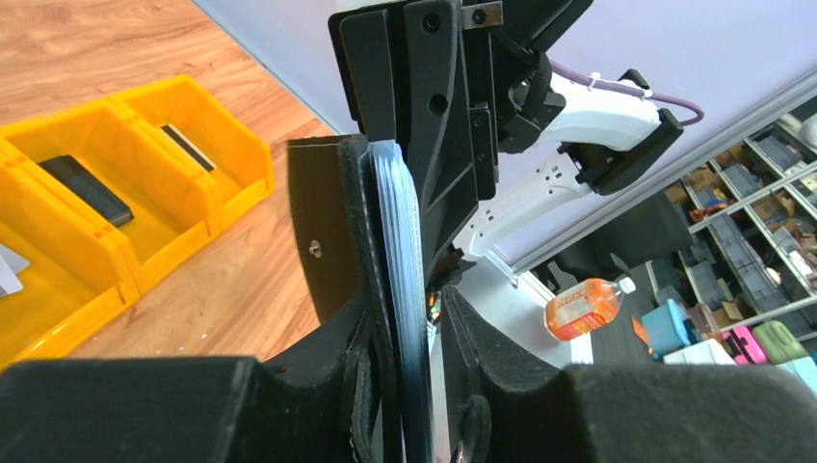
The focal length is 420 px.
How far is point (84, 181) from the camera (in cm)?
43.1
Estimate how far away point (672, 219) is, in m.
2.373
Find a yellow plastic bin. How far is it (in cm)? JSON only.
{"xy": [171, 101], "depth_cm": 53.1}
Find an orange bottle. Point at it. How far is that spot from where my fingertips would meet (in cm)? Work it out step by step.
Where the fingertips would meet: at (413, 287), depth ~ 14.9 cm
Orange bottle: at (583, 309), depth ~ 89.0 cm
Ahead = object depth - fingertip depth = 89.0 - 14.9 = 74.1 cm
Right of the fingertips ~ 36.0 cm
Down from the fingertips ~ 13.9 cm
Straight-line distance = sqrt(ahead**2 + right**2 + down**2) = sqrt(74.1**2 + 36.0**2 + 13.9**2) = 83.5 cm
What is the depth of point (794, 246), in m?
3.936
